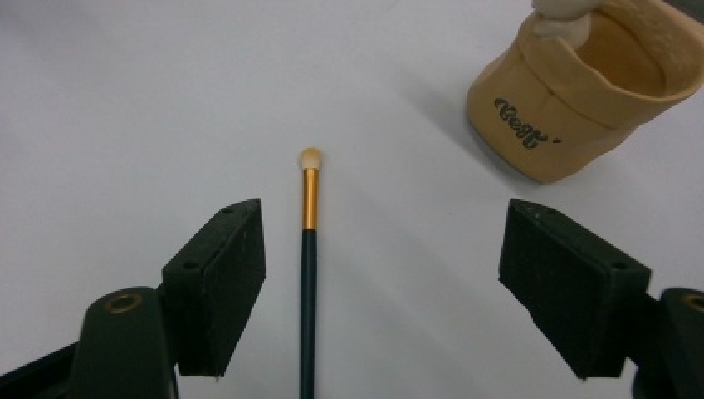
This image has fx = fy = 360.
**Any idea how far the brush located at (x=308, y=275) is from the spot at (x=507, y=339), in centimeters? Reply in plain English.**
Straight-line distance, the brush located at (x=308, y=275) to the spot at (x=507, y=339): 10.2 cm.

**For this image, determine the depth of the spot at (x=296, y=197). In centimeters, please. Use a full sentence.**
The depth of the spot at (x=296, y=197) is 19.5 cm.

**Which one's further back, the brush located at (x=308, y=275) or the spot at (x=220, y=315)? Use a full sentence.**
Between the brush located at (x=308, y=275) and the spot at (x=220, y=315), the more distant from the lens is the brush located at (x=308, y=275).

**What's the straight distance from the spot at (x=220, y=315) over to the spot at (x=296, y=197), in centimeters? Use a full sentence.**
The estimated distance from the spot at (x=296, y=197) to the spot at (x=220, y=315) is 12.6 cm.

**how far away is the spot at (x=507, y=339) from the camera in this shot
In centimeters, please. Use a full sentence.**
Measured from the camera, the spot at (x=507, y=339) is 17.4 cm away.

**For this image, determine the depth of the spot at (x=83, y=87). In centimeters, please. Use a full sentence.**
Measured from the camera, the spot at (x=83, y=87) is 21.1 cm away.

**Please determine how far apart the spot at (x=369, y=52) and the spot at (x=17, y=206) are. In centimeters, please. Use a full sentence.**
Going straight from the spot at (x=369, y=52) to the spot at (x=17, y=206) covers 21.6 cm.

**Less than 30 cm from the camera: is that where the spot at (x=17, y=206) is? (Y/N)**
Y.

